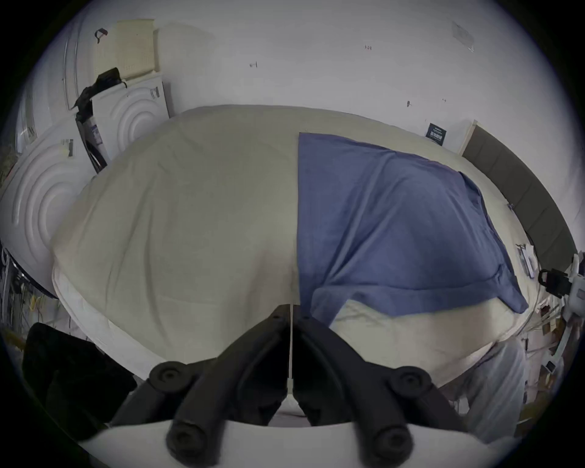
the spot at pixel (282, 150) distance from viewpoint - 385 mm
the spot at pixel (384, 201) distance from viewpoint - 297 mm
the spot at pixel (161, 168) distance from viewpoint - 332 mm
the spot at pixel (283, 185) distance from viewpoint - 300 mm
